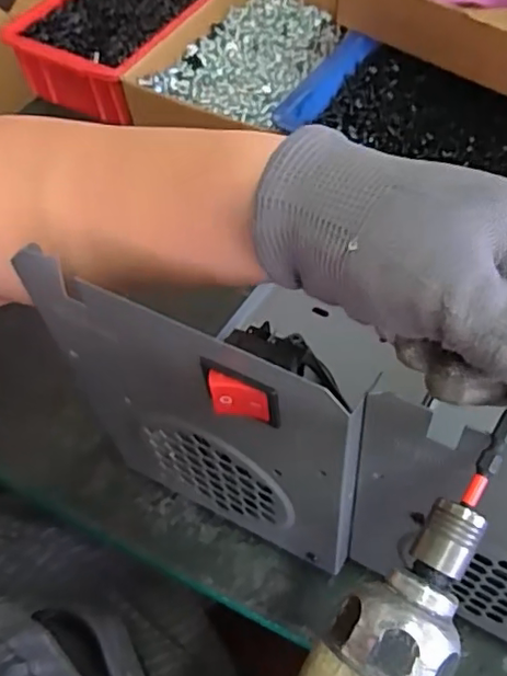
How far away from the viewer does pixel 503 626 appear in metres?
0.29

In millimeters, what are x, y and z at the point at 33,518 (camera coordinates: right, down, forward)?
(-176, 156, 533)

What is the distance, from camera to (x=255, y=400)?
0.24 metres

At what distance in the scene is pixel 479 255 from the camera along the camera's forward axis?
0.17 m

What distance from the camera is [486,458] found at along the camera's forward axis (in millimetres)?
182

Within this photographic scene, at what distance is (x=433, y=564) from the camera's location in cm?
17.3

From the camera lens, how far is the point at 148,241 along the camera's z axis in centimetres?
26.0

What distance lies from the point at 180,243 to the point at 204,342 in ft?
0.14

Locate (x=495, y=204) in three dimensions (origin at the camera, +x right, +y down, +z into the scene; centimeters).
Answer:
(7.2, -3.7, 18.3)

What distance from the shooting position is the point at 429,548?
0.17m

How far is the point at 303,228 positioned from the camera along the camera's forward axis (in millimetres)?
201

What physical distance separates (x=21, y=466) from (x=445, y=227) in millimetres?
354

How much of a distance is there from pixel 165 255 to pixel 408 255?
0.11 meters

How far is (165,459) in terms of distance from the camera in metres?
0.35

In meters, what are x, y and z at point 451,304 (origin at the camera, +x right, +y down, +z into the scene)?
(0.056, -0.008, 0.170)

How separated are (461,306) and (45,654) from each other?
34.9 centimetres
